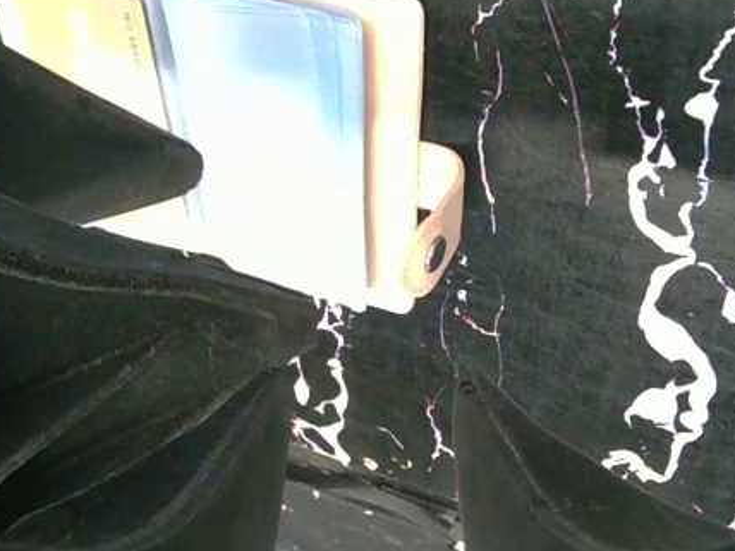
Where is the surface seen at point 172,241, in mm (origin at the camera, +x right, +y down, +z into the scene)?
(-72, -13, 277)

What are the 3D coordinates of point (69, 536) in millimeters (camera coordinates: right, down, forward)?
(-27, 23, 66)

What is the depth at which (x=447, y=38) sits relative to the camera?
0.195 metres

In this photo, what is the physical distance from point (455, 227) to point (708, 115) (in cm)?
7.7

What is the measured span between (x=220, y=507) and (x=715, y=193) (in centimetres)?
15.2

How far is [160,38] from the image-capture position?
0.230m

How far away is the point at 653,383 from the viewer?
0.737 feet

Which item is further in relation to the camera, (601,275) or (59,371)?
(601,275)

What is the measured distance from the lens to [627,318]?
8.51 inches

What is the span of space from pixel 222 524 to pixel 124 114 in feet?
0.434

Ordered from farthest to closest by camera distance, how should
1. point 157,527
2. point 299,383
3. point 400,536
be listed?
point 400,536, point 299,383, point 157,527

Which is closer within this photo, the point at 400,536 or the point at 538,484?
the point at 538,484

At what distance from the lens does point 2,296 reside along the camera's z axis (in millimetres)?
112

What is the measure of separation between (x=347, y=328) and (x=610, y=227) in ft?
0.351

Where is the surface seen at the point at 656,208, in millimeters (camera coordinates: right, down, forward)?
(76, -18, 194)

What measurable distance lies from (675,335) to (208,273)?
14.1 cm

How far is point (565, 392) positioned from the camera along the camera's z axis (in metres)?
0.242

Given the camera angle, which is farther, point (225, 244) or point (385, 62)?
point (225, 244)

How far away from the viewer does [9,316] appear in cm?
11.5

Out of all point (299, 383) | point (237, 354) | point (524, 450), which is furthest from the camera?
point (299, 383)

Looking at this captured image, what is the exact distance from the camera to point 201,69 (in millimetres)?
229

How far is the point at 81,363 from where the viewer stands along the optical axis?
0.127m

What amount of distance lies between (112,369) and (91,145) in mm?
76
